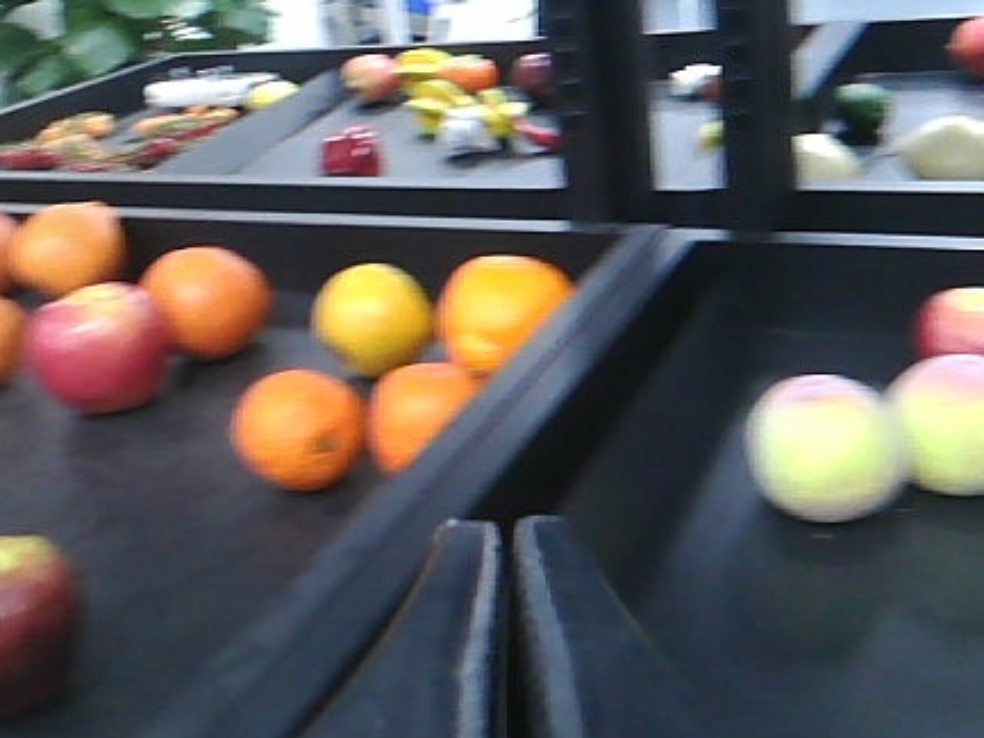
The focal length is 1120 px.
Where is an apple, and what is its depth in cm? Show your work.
Location: (96, 346)
Edges: (84, 286), (109, 413)
Apparent size = √((109 - 84)² + (413 - 286)²) = 129 px
Actual size ≈ 9.7 cm
Distance = focal length × actual size / apparent size = 1120 × 9.7 / 129 = 84.2 cm
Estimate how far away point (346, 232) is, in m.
0.983
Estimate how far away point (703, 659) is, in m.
0.517
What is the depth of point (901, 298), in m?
0.787
